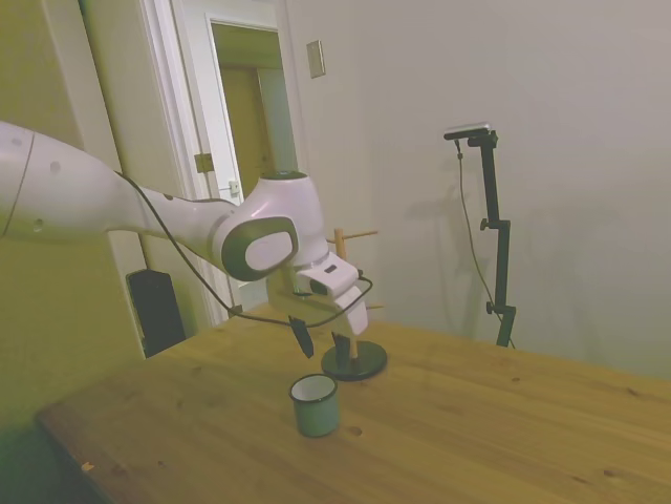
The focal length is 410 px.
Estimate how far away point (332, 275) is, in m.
0.609
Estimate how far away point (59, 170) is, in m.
0.390
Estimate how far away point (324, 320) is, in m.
0.662
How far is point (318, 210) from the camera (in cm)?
60.6
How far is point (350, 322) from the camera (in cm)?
61.7
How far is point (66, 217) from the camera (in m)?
0.400
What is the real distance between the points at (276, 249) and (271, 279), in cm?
16.7
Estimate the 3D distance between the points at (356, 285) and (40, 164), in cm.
41.7
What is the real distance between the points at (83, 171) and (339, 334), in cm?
42.0
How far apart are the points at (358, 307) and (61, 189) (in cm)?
40.0
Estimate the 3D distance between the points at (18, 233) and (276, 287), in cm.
38.8
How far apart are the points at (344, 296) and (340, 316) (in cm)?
4.0
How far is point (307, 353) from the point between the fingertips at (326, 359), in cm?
3.8
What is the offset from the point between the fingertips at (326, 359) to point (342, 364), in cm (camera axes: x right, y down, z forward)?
2.8, 0.0, -3.5
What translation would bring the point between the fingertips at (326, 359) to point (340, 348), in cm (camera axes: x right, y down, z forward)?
2.4, -3.5, -6.0
